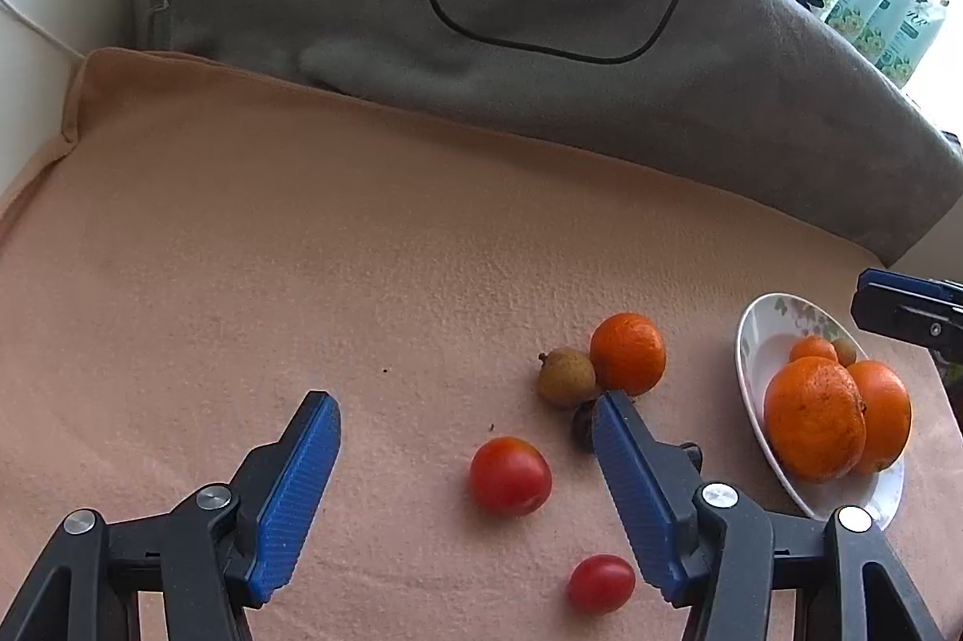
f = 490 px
Operator: To hide the mandarin at x=628, y=354, which half of the photo should you cover, the left or right?
Robot: right
Operator: When the floral plate at x=756, y=334 is dragged toward the photo's centre, which side of it leads, right or left?
Robot: left
